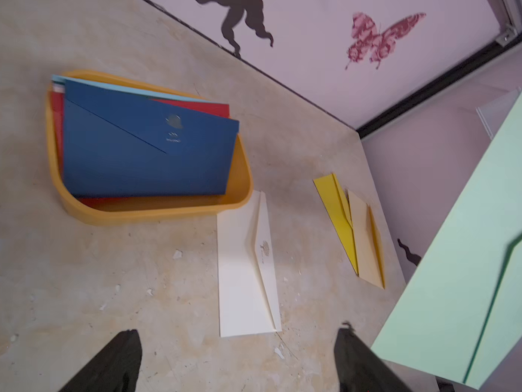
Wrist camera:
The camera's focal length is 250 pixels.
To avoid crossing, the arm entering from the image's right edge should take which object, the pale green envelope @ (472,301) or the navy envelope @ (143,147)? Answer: the pale green envelope
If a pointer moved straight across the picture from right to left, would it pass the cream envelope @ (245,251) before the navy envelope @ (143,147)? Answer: yes
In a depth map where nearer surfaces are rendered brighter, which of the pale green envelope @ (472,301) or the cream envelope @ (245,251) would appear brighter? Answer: the pale green envelope
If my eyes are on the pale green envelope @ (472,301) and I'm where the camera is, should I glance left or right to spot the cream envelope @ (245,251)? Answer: left
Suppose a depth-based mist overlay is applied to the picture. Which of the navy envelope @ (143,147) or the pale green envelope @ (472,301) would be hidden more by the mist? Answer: the navy envelope
